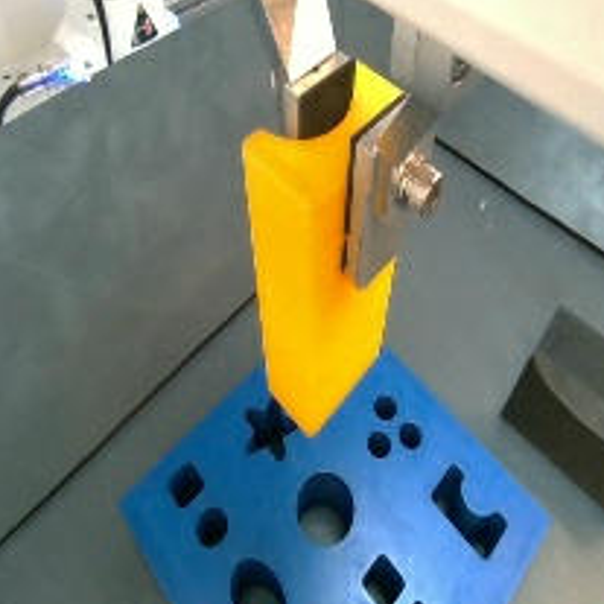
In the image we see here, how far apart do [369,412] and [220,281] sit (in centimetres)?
18.2

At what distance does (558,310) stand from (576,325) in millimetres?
19

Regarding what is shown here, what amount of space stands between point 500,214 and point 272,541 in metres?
0.425

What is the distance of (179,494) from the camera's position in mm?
358

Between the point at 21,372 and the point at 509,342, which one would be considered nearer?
the point at 21,372

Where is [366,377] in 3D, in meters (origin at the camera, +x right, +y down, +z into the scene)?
(0.055, 0.049, 0.391)

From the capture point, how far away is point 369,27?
49.2cm

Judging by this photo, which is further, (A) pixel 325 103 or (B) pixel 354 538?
(B) pixel 354 538

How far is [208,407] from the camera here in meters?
0.433

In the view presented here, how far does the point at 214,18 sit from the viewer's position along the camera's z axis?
0.380 meters

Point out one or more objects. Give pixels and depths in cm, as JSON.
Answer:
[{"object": "blue board", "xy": [211, 576], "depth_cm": 31.0}]

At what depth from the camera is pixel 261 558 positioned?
31.6 centimetres

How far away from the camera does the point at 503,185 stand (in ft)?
1.968

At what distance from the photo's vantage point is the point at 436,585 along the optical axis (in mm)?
307

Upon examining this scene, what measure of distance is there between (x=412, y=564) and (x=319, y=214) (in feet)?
0.834

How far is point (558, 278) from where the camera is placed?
51.9 cm

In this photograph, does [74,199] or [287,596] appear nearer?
[287,596]

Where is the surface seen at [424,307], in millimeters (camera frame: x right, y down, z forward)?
(133, 5, 494)
